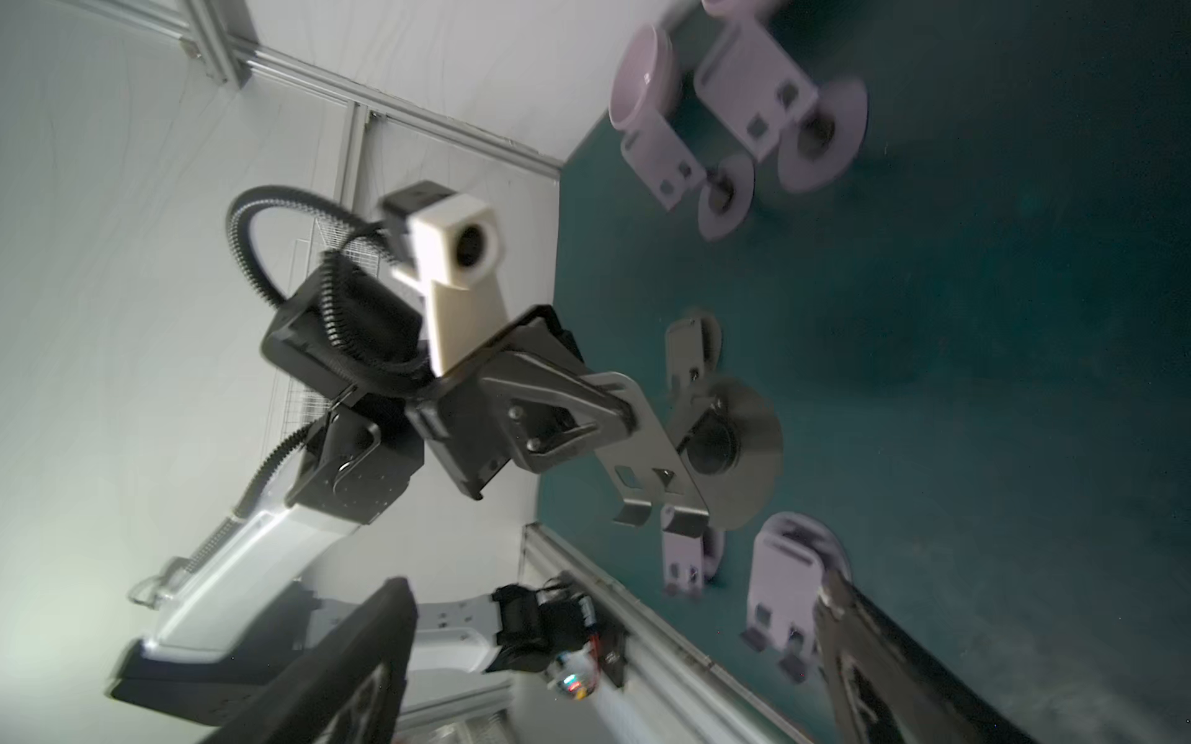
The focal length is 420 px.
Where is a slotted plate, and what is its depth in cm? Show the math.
Pixel: (754, 88)
Endpoints: (714, 44), (788, 125)
Span in pixels = √((788 − 714)² + (125 − 44)²) = 110 px
Actual span ≈ 8.0 cm
Depth = focal length × actual span / span in pixels = 420 × 8.0 / 110 = 30.5 cm
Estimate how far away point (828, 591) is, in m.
0.085
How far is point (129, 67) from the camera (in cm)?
58.5
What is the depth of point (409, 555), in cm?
76.3
